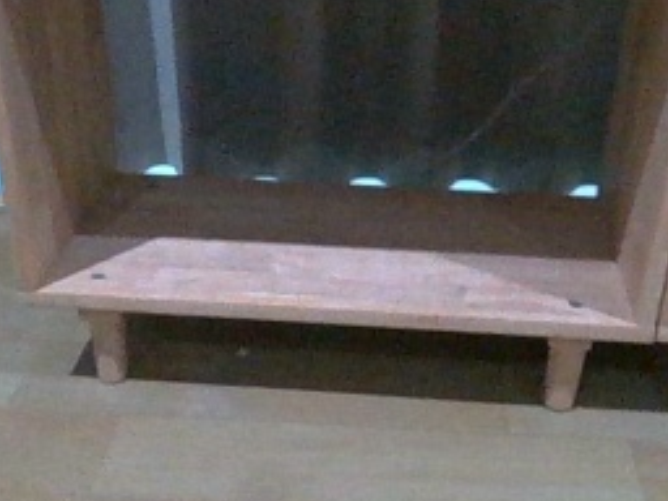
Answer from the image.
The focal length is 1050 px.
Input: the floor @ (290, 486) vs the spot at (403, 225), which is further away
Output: the spot at (403, 225)
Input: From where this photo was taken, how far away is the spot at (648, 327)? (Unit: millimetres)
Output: ~944 millimetres
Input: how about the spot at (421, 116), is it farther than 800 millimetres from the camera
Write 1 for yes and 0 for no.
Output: 1
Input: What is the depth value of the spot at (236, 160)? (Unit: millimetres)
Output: ~1261 millimetres
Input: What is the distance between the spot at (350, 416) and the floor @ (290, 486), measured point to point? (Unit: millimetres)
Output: ~118 millimetres
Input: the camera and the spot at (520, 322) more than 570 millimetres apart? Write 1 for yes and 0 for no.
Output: 1
